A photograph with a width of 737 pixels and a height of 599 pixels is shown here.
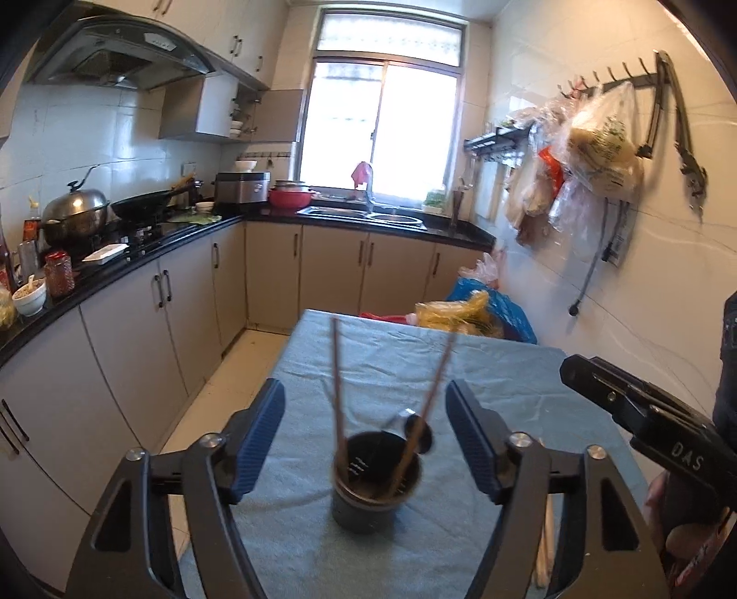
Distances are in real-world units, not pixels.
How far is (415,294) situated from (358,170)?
84.6 cm

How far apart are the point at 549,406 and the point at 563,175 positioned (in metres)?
0.740

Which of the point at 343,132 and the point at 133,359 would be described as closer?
the point at 133,359

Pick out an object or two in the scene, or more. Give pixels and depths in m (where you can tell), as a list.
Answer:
- sink (364, 214)
- blue-cloth table (507, 369): 0.551 m
- dark round utensil holder (376, 484): 0.270 m
- dark spoon (426, 438): 0.222 m

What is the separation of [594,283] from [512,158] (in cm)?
88.6

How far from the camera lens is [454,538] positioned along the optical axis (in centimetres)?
23.1

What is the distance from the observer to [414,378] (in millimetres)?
496

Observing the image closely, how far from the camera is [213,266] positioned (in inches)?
48.30

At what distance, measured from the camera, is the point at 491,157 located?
143.9 centimetres

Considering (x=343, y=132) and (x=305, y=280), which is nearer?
(x=305, y=280)

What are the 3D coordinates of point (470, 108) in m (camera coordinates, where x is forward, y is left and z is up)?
(1.560, -0.754, 1.435)

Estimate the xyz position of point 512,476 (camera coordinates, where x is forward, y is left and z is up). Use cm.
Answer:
(6.3, -4.2, -4.9)

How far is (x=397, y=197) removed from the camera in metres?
1.984

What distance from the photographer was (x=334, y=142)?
1.866 metres

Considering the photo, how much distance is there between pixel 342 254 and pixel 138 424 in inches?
51.36

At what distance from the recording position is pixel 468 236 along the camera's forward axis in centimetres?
158.3

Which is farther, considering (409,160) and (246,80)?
(409,160)

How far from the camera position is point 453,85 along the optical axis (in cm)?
156.2
